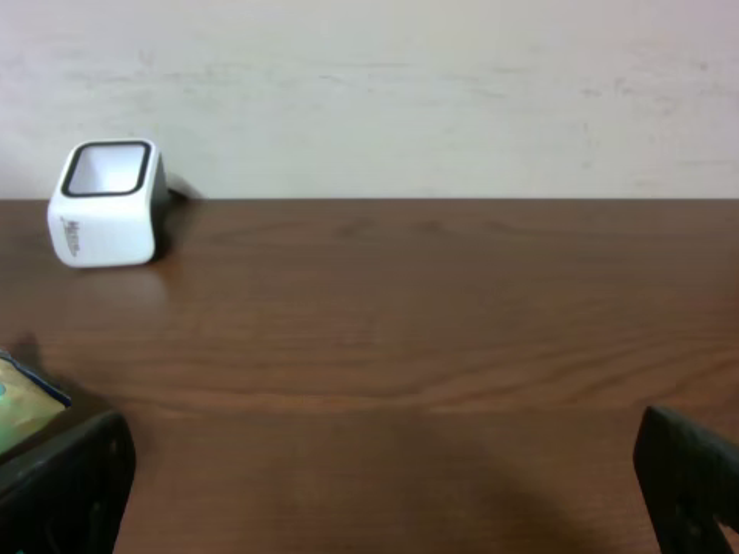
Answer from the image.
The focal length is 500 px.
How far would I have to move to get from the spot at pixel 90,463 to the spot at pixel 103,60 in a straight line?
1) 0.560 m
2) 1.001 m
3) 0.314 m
1) 0.560 m
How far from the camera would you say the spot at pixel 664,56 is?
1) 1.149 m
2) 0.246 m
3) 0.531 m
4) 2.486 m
3) 0.531 m
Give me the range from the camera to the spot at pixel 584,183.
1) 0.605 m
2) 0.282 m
1) 0.605 m
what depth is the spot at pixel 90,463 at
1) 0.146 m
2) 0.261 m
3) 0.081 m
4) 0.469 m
3) 0.081 m
